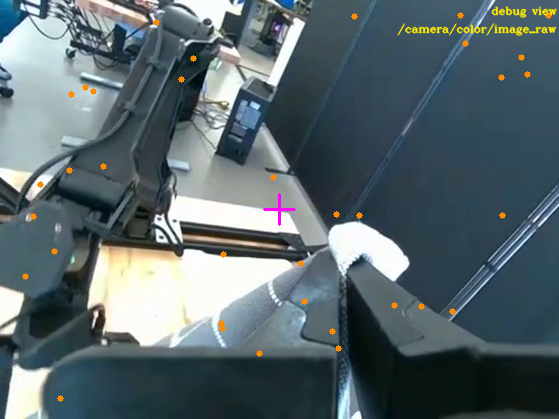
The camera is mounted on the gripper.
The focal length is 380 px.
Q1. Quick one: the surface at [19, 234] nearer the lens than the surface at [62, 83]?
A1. yes

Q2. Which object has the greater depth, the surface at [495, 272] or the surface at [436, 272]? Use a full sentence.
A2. Between the surface at [495, 272] and the surface at [436, 272], the greater distance from the camera belongs to the surface at [436, 272].

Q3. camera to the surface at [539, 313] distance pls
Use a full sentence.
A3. The z-distance from the camera to the surface at [539, 313] is 4.3 ft.

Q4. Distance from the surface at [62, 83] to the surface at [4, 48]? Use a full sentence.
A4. In the real scene, the surface at [4, 48] and the surface at [62, 83] are separated by 1.5 ft, point to point.

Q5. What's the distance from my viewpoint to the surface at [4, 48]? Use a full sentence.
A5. The surface at [4, 48] appears at a camera distance of 8.3 ft.

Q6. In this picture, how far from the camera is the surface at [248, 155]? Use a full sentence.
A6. By my estimate, the surface at [248, 155] is 8.6 ft from the camera.

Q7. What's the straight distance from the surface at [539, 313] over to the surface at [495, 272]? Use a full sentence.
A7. The vector from the surface at [539, 313] to the surface at [495, 272] has a length of 0.7 ft.

